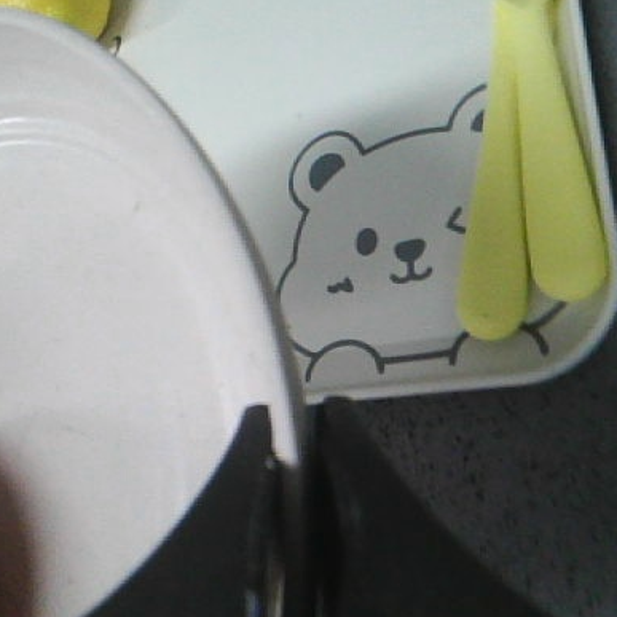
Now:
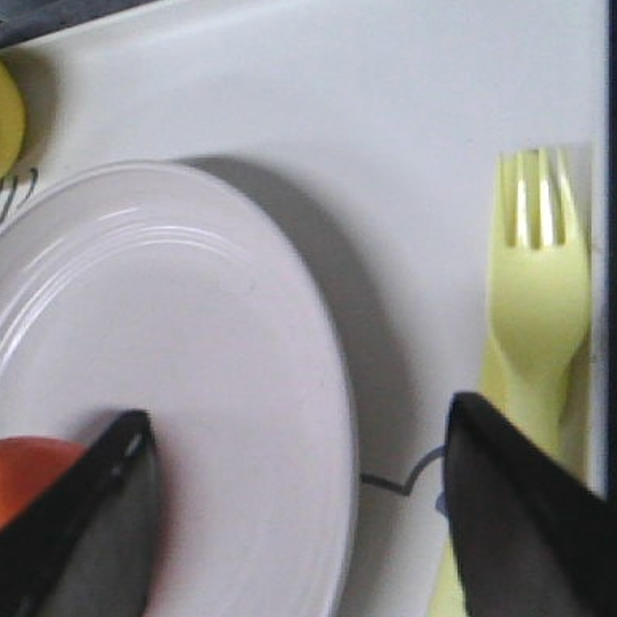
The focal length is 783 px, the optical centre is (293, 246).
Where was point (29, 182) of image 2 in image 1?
[116, 46]
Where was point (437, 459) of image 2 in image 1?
[467, 100]
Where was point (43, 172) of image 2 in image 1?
[125, 40]
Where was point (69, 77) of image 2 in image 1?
out of view
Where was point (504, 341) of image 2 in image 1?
[505, 0]
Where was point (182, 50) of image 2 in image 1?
out of view
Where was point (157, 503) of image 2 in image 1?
on the gripper
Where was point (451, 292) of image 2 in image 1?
out of view
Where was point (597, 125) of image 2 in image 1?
out of view
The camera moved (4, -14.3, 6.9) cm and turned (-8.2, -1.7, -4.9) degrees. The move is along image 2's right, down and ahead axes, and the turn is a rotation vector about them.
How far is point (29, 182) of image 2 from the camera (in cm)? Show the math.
Same point in image 1: (116, 46)
Lens distortion: small
Without the rotation = (116, 46) rotated by (8.2, 1.7, 4.9) degrees = (155, -91)
Parallax in y = -91 - 182 = -273 px
Pixels from centre = -91 - 246 = -337 px
Depth = (focal length * move down - pixels from centre * move ahead) / parallax = (783 * (-14.3) - (-337) * 6.9) / (-273) = (-11196.9 - (-2325.3)) / (-273) = -8871.6 / (-273) = 32.5 cm
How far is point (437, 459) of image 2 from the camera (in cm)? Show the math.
Same point in image 1: (467, 100)
Lens distortion: small
Without the rotation = (467, 100) rotated by (8.2, 1.7, 4.9) degrees = (516, -4)
Parallax in y = -4 - 459 = -463 px
Pixels from centre = -4 - 246 = -250 px
Depth = (focal length * move down - pixels from centre * move ahead) / parallax = (783 * (-14.3) - (-250) * 6.9) / (-463) = (-11196.9 - (-1725)) / (-463) = -9471.9 / (-463) = 20.5 cm
